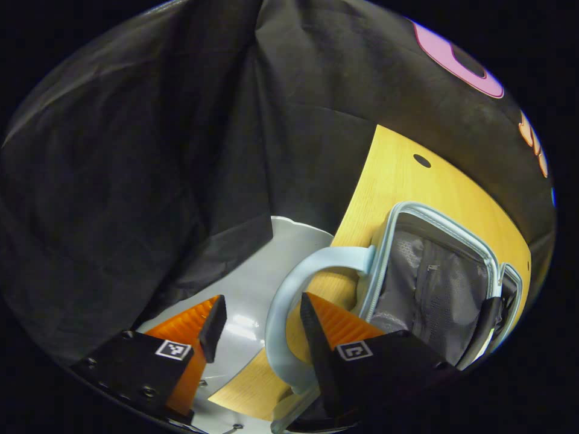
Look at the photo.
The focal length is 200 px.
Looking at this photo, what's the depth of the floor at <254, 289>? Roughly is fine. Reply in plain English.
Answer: 81 centimetres from the camera.
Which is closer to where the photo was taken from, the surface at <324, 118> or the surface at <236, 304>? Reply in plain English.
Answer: It's the surface at <324, 118>.
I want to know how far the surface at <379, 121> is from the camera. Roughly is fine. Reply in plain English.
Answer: It's roughly 48 centimetres from the lens.
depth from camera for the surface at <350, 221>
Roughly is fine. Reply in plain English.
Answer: Somewhere near 27 centimetres.
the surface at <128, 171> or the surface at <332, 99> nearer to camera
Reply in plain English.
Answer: Pretty sure it's the surface at <128, 171>.
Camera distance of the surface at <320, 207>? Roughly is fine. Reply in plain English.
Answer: Depth: 90 centimetres.
